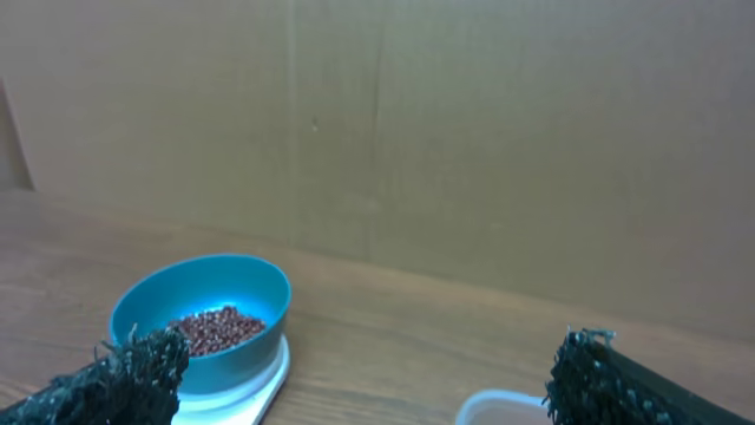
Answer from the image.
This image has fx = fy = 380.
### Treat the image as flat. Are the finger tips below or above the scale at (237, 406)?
The finger tips appear above the scale at (237, 406) in the image.

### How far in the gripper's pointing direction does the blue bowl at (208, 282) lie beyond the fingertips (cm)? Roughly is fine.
About 31cm.

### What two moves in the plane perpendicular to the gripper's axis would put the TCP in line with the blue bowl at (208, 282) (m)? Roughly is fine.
The gripper should go 0.20m to the left and 0.20m down.

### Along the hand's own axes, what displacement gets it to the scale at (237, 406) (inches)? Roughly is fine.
The TCP reaches the scale at (237, 406) after a tool-frame translation of 5in to the left, 10in down and 7in forward.

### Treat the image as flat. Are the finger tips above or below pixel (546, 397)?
The finger tips appear above pixel (546, 397) in the image.

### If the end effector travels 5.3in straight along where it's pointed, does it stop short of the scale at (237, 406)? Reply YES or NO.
YES

